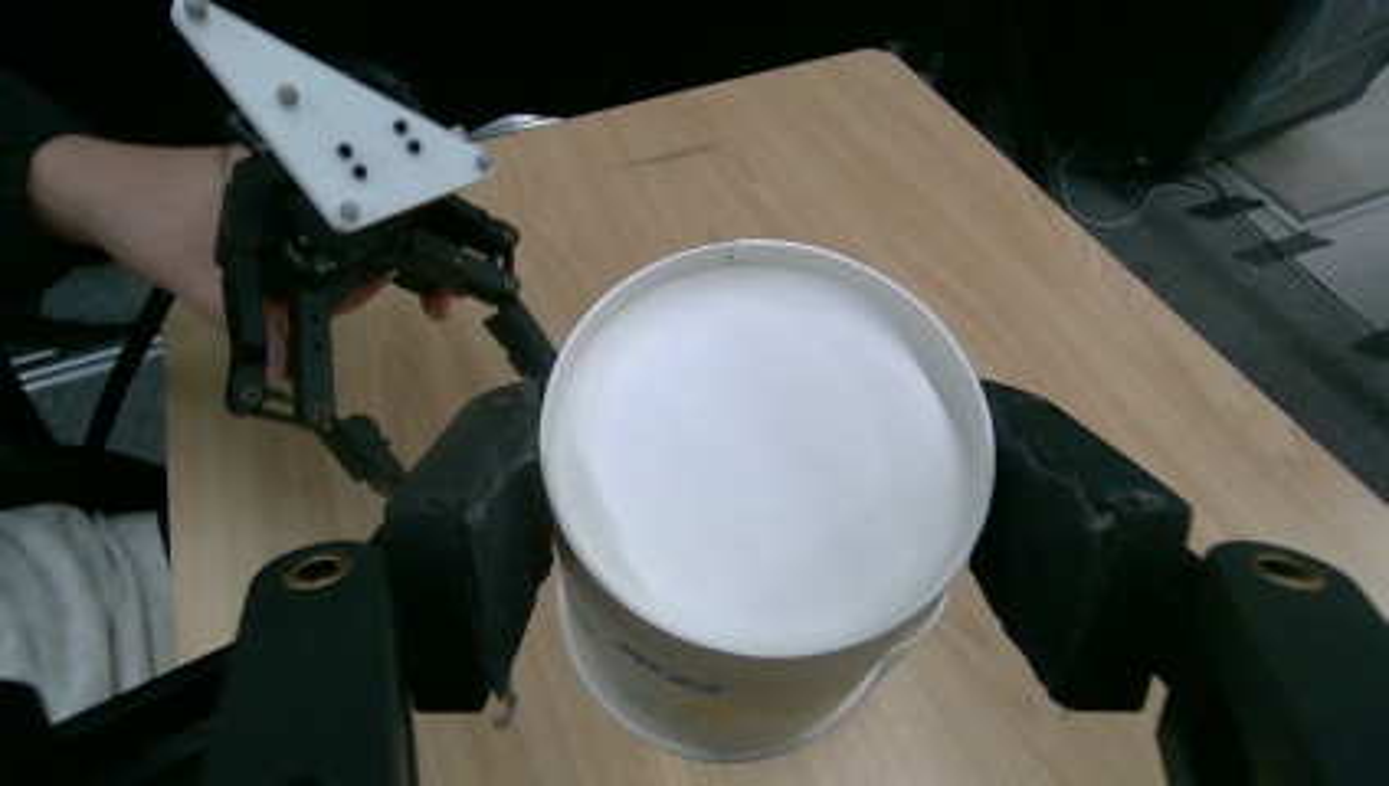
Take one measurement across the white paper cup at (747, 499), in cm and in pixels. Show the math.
Actual span ≈ 5.1 cm
Edges: (559, 523), (991, 468)
Apparent span = √((991 - 559)² + (523 - 468)²) = 435 px
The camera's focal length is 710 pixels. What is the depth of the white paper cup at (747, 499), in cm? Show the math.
Depth = focal length · actual span / apparent span = 710 · 5.1 / 435 = 8.3 cm
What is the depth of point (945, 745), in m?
0.313
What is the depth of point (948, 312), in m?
0.455
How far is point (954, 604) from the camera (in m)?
0.348
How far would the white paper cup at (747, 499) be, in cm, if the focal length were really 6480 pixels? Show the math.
Depth = focal length · actual span / apparent span = 6480 · 5.1 / 435 = 76.0 cm
